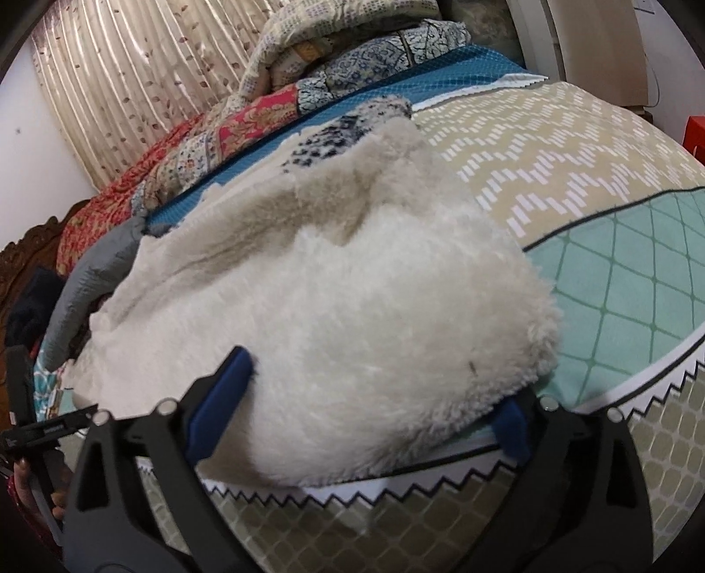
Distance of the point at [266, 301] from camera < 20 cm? yep
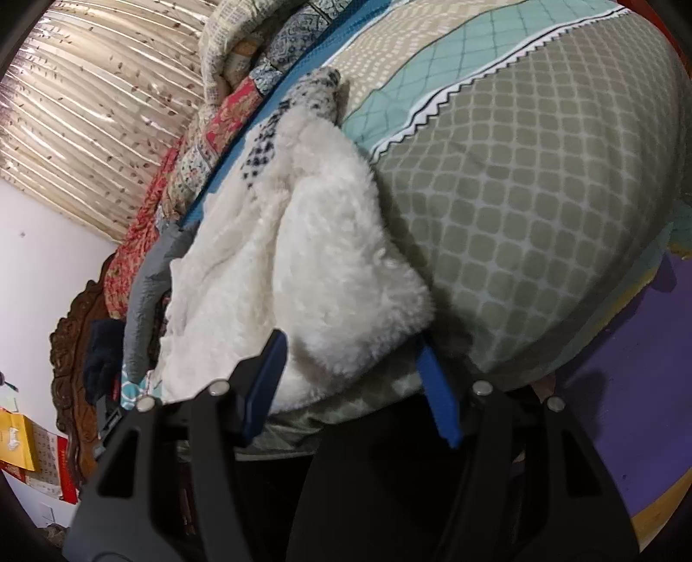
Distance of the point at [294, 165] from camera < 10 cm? nope
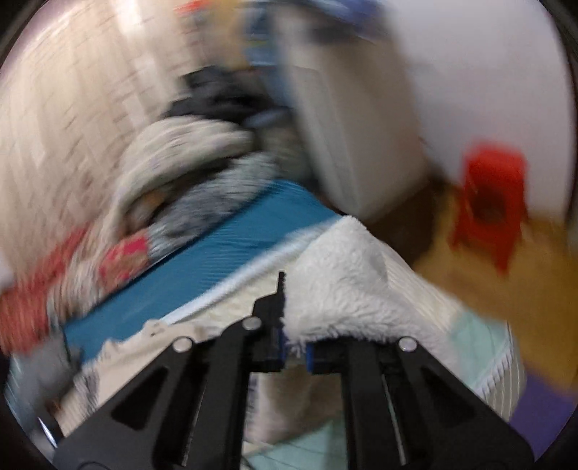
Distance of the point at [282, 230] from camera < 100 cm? yep
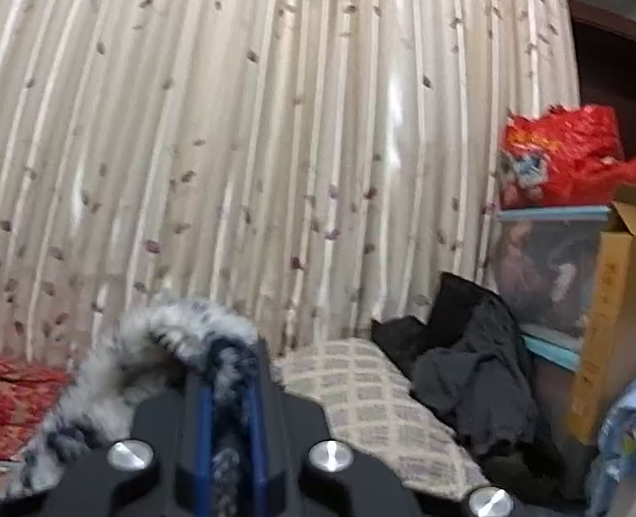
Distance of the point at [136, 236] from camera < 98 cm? nope
